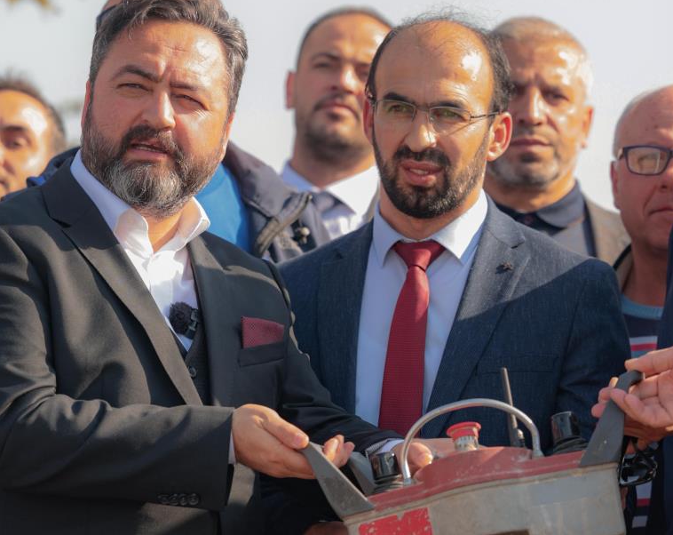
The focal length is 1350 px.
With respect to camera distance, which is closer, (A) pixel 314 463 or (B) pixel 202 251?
(A) pixel 314 463

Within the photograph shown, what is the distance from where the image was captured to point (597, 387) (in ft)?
16.1

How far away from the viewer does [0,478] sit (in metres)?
3.95

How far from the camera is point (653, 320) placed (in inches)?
237

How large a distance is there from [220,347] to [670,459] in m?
1.70

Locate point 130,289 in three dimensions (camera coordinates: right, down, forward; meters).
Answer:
(-0.65, 0.07, 4.27)

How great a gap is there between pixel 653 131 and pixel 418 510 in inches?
131

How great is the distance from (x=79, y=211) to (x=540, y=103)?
11.5ft

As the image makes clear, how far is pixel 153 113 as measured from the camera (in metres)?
4.61

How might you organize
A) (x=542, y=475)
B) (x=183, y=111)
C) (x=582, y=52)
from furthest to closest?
(x=582, y=52)
(x=183, y=111)
(x=542, y=475)

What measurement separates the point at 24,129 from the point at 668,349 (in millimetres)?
4368

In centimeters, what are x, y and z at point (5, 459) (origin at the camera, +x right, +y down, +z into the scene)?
(-95, 55, 391)

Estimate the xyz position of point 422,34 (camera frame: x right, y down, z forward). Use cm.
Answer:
(36, -97, 562)

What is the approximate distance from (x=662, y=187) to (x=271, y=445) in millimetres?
3033

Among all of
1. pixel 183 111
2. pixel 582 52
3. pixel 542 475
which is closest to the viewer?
pixel 542 475

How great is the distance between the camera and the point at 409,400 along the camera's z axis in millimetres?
4985

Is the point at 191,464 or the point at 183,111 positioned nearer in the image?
the point at 191,464

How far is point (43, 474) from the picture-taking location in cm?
391

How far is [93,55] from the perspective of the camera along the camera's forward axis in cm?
486

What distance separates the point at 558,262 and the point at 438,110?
79 cm

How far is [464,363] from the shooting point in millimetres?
4928

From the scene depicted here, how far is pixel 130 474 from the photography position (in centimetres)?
394

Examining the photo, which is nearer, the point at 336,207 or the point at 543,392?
the point at 543,392
